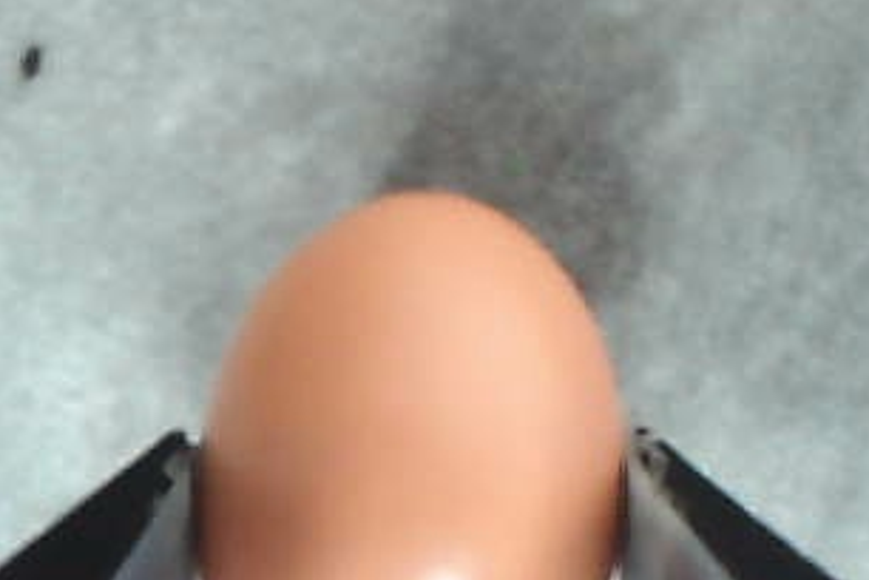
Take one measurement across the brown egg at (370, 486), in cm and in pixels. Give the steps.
Real size ≈ 4.0 cm
Opposite edges: (199, 475), (621, 504)
Size in the image = sqrt((621 - 199)^2 + (504 - 475)^2) = 423 px
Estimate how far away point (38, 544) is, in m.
0.10
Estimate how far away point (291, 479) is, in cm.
11.2
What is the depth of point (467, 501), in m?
0.11
